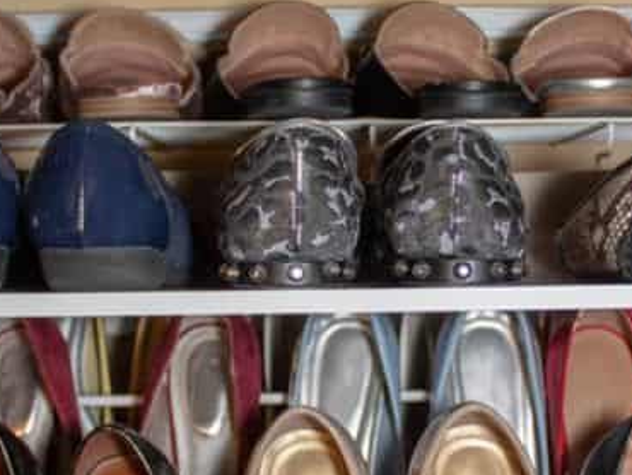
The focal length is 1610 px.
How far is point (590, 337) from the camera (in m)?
0.930
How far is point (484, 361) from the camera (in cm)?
92.3
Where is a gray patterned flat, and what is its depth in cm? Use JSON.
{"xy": [450, 207], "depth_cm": 74.5}
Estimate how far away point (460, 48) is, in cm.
89.6
